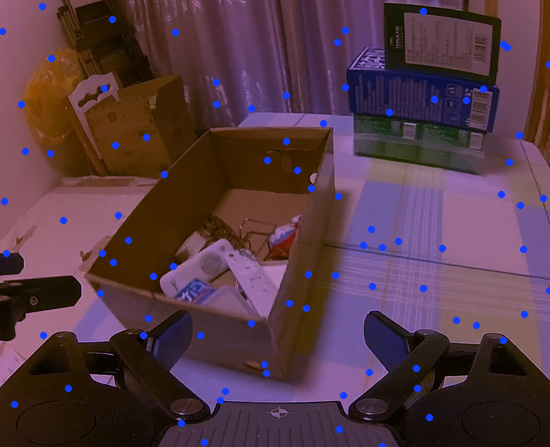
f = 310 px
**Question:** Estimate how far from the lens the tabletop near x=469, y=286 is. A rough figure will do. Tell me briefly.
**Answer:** I'd estimate 36 cm.

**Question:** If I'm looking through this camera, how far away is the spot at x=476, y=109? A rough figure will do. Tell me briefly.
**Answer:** 45 cm or so.

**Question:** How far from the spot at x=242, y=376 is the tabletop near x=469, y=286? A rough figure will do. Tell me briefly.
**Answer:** Close to 31 cm.

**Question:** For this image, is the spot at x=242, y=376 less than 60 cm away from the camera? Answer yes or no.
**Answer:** Yes

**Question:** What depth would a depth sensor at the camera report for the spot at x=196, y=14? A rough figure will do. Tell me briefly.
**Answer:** Around 143 cm.

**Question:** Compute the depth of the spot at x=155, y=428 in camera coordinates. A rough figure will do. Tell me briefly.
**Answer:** Approximately 5 cm.

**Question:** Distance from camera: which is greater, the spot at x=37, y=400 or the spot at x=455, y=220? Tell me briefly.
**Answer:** That's the spot at x=455, y=220.

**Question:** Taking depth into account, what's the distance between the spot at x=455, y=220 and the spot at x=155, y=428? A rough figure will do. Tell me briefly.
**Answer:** ~52 cm

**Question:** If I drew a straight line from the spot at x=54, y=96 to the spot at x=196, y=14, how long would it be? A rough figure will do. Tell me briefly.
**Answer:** My estimate is 87 cm.

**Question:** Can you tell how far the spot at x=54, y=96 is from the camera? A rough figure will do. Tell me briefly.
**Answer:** Depth: 113 cm.

